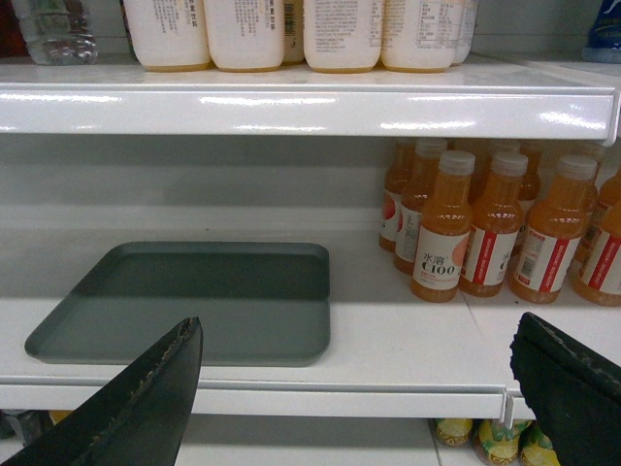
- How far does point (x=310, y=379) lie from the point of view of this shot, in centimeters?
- About 40.7cm.
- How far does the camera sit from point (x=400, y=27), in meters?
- Approximately 0.300m.
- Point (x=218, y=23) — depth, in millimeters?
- Roughly 305mm from the viewpoint.
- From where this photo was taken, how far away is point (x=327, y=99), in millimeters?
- I'd say 253mm.
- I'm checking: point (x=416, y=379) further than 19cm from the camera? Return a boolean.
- true
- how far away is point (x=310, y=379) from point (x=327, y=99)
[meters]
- Estimated: 0.284m.
